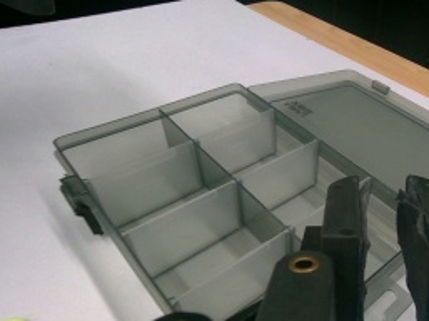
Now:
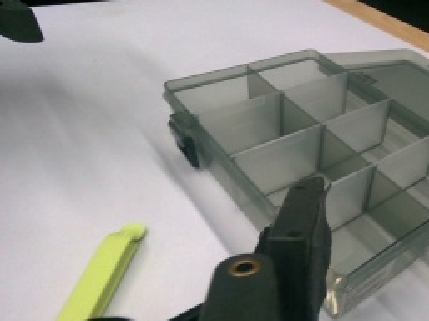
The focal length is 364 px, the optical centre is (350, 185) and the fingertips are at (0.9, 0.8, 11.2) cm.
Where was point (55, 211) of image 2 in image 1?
out of view
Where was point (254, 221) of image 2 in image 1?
[157, 302]
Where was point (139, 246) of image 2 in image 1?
out of view
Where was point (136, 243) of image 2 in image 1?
out of view
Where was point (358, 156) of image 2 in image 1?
[271, 215]
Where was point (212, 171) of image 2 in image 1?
[115, 238]
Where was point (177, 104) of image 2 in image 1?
[67, 166]
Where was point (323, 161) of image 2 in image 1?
[245, 216]
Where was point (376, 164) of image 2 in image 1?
[294, 226]
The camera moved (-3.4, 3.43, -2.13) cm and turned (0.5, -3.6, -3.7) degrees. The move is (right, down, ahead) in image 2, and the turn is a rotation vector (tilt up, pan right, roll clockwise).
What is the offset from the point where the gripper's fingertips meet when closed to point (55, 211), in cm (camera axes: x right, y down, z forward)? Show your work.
Match in image 1: out of view, so can't triangulate
Estimated depth ≈ 21.2 cm
Right of the camera ≈ -17.4 cm
Down from the camera ≈ 1.6 cm
Offset = (right, down, depth) − fingertips = (-17.4, 1.6, 21.2) − (0.9, 0.8, 11.2) = (-18.3, 0.8, 10.0) cm
Would closing now pinch that exact spot? no
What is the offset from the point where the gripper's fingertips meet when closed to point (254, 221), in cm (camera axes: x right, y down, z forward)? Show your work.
Match in image 1: (157, 302)
Lens distortion: small
With the camera's turn undone = (157, 302) rotated by (-0.5, 3.6, 3.7) degrees = (178, 290)
Shift in x = 178 − 254 = -76 px
Pixels from centre = 178 − 350 = -172 px
Depth = (focal length × move right − pixels from centre × move ahead) ÷ shift = (364 × (-3.4) − (-172) × (-2.13)) ÷ (-76) = (-1237.6 − 366.36) ÷ (-76) = -1603.96 ÷ (-76) = 21.1 cm
Right of the camera = (x − centre x) × depth ÷ focal length = (254 − 350) × 21.1 ÷ 364 = -5.6 cm
Down from the camera = (y − centre y) × depth ÷ focal length = (221 − 185) × 21.1 ÷ 364 = 2.1 cm
Offset = (right, down, depth) − fingertips = (-5.6, 2.1, 21.1) − (0.9, 0.8, 11.2) = (-6.5, 1.3, 9.9) cm
Would closing now pinch that exact spot? no
